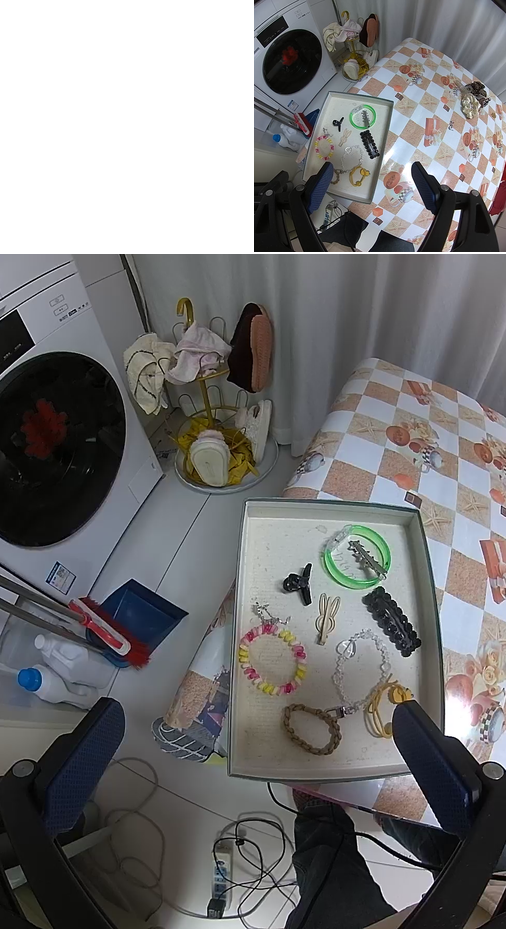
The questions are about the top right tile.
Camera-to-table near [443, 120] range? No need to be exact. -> 37 cm
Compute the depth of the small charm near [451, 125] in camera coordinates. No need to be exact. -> 36 cm
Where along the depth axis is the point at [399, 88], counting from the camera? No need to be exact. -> 40 cm
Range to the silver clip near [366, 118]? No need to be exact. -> 35 cm
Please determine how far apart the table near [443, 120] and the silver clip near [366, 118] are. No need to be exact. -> 26 cm
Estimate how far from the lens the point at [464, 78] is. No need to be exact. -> 44 cm
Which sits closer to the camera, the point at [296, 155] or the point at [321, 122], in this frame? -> The point at [321, 122]
